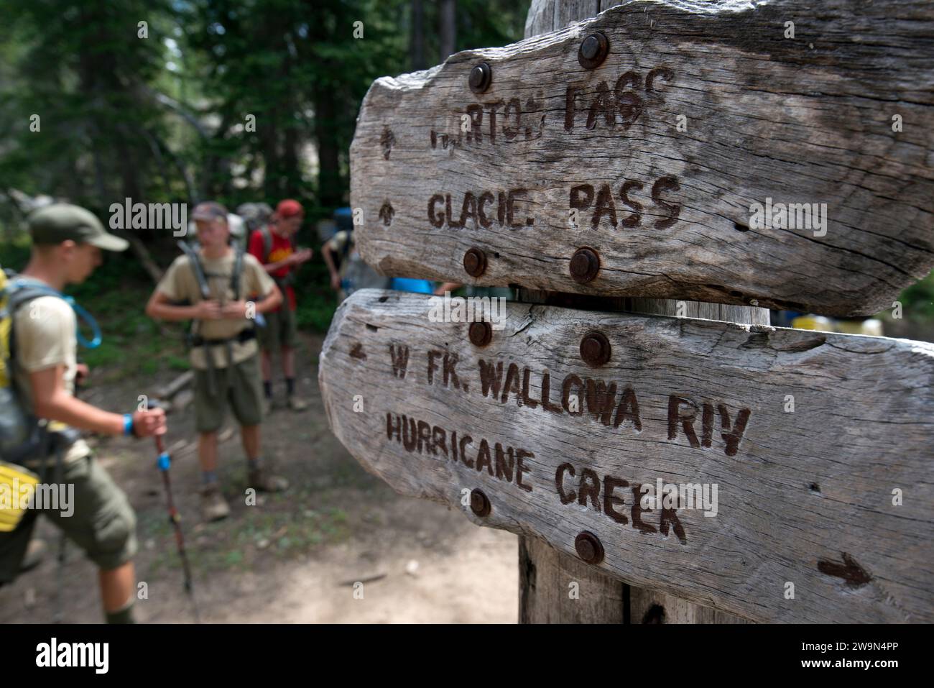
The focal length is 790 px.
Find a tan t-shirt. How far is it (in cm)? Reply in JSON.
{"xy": [47, 352], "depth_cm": 192.9}
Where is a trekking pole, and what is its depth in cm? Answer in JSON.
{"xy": [174, 518], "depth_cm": 239.5}
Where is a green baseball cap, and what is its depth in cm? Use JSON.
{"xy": [71, 227], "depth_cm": 208.0}
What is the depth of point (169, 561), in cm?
274.8
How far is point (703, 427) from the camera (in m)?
1.077
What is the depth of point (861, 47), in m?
0.964
